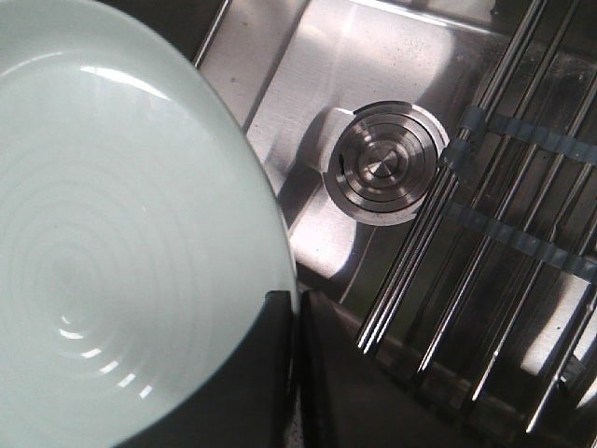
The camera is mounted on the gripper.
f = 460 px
<question>Checking: how far is the spot at [309, 186] from the ringed drain at [384, 167]? Round it. Don't guess: give 'absent' if it isn't shown.</question>
<answer>approx 3 inches</answer>
<question>distance between the spot at [195, 418] and the spot at [66, 252]? Round it.</question>
<answer>~4 inches</answer>
<question>Estimate the distance that separates the spot at [189, 23] and the spot at [565, 385]. Round it.</question>
<answer>Around 21 inches, point to point.</answer>
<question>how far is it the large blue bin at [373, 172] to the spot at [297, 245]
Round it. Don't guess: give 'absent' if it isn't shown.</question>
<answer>absent</answer>
